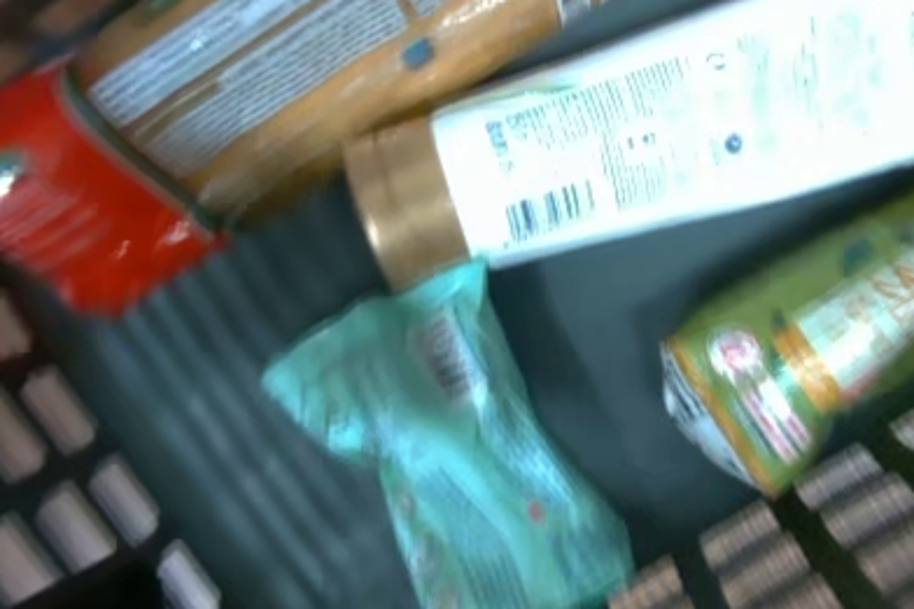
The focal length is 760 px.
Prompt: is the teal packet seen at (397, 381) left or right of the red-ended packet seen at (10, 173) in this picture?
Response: right

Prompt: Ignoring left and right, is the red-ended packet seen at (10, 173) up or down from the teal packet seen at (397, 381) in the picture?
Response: up

